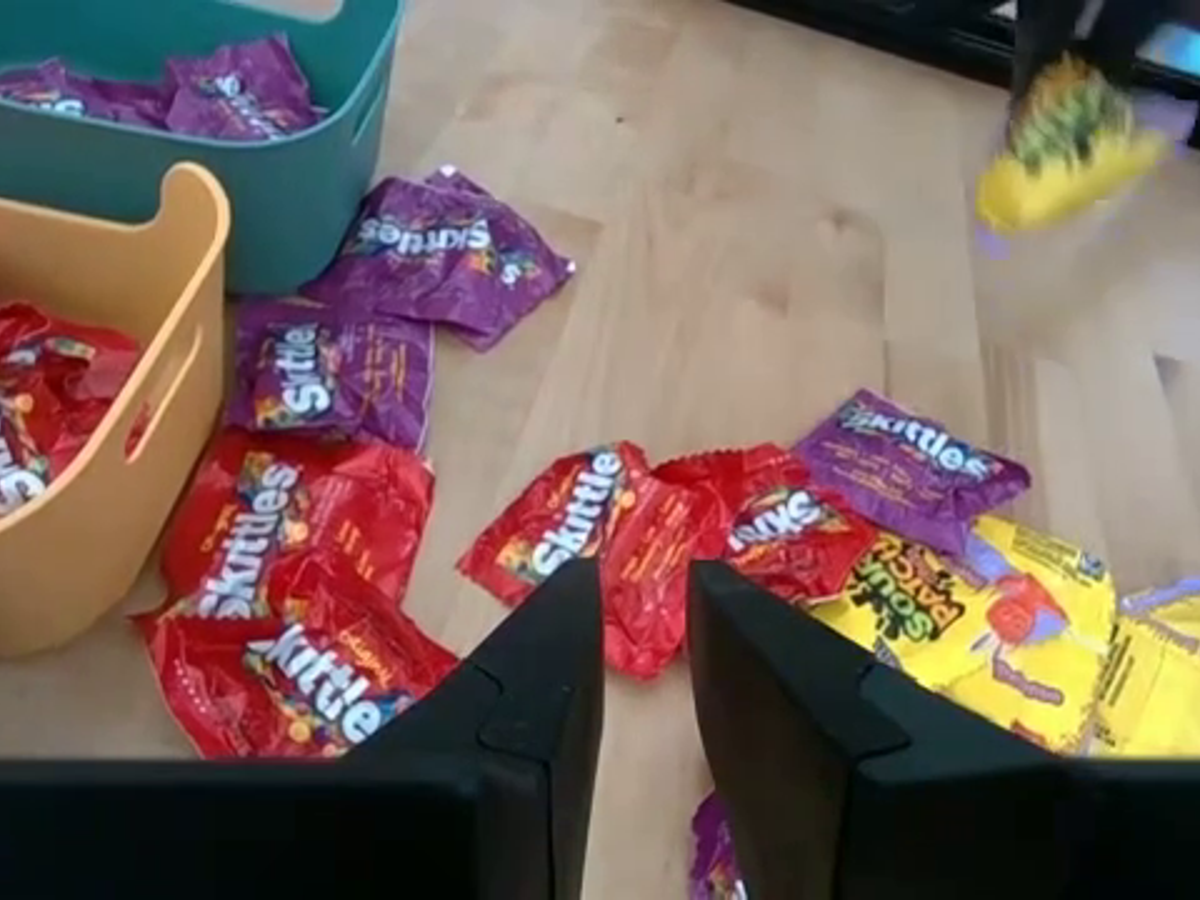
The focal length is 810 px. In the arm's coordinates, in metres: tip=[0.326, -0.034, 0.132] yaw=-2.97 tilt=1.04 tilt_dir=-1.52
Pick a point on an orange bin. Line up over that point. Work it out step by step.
Orange bin: at (6, 588)
Spot straight below the gripper: (520, 853)
Error right in the picture ~ -0.125 m
Error up in the picture ~ 0.037 m
Picture right, in the arm's axes = (cos(yaw), sin(yaw)) = (cos(-2.97), sin(-2.97)) = (-0.985, -0.171)
Picture up, in the arm's axes = (-sin(yaw), cos(yaw)) = (0.171, -0.985)
Move = error right * picture right + error up * picture up = -0.125 * (-0.985, -0.171) + 0.037 * (0.171, -0.985) = (0.129, -0.015) m
Target = tip + move = (0.326, -0.034) + (0.129, -0.015) = (0.455, -0.049) m
Distance to move = sqrt(0.129**2 + (-0.015)**2) = 0.130 m
Lined up before moving (within 0.02 m)? 0.130 >= 0.02, so no
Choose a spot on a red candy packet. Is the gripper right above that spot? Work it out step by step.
Red candy packet: at (288, 686)
Spot straight below the gripper: (520, 853)
Error right in the picture ~ -0.066 m
Error up in the picture ~ 0.035 m
Picture right, in the arm's axes = (cos(yaw), sin(yaw)) = (cos(-2.97), sin(-2.97)) = (-0.985, -0.171)
Picture up, in the arm's axes = (-sin(yaw), cos(yaw)) = (0.171, -0.985)
Move = error right * picture right + error up * picture up = -0.066 * (-0.985, -0.171) + 0.035 * (0.171, -0.985) = (0.071, -0.023) m
Target = tip + move = (0.326, -0.034) + (0.071, -0.023) = (0.397, -0.057) m
Distance to move = sqrt(0.071**2 + (-0.023)**2) = 0.075 m
Lined up (within 0.02 m)? 0.075 >= 0.02, so no
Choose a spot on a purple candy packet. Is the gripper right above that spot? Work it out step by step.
Purple candy packet: at (921, 483)
Spot straight below the gripper: (520, 853)
Error right in the picture ~ 0.140 m
Error up in the picture ~ 0.126 m
Picture right, in the arm's axes = (cos(yaw), sin(yaw)) = (cos(-2.97), sin(-2.97)) = (-0.985, -0.171)
Picture up, in the arm's axes = (-sin(yaw), cos(yaw)) = (0.171, -0.985)
Move = error right * picture right + error up * picture up = 0.140 * (-0.985, -0.171) + 0.126 * (0.171, -0.985) = (-0.116, -0.148) m
Target = tip + move = (0.326, -0.034) + (-0.116, -0.148) = (0.210, -0.182) m
Distance to move = sqrt((-0.116)**2 + (-0.148)**2) = 0.188 m
Lined up (within 0.02 m)? 0.188 >= 0.02, so no
